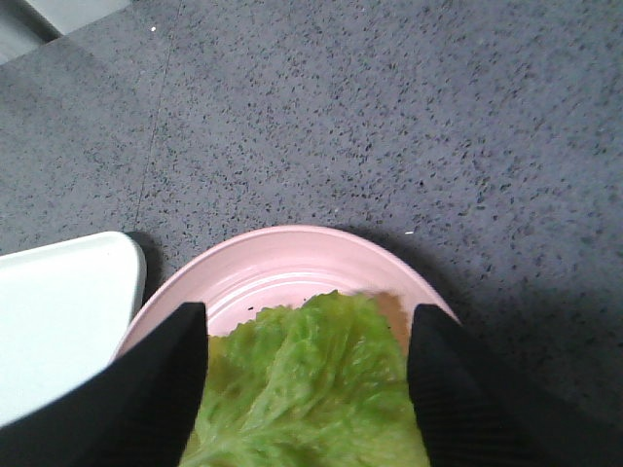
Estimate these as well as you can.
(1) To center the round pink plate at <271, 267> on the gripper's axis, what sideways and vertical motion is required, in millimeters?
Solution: left: 19 millimeters, down: 40 millimeters
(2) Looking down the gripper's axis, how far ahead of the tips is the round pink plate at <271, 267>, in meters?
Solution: ~0.119 meters
